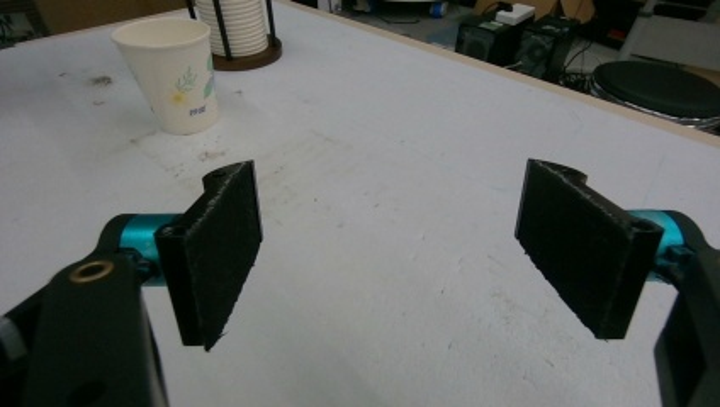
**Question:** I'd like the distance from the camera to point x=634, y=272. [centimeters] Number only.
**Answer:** 7.0

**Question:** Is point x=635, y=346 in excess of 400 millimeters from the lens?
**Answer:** no

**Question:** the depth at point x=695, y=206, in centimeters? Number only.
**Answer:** 27.5

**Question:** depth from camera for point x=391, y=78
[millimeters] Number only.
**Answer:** 425

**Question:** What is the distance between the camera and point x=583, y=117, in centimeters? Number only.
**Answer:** 36.9

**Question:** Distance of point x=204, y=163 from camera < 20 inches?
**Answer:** yes

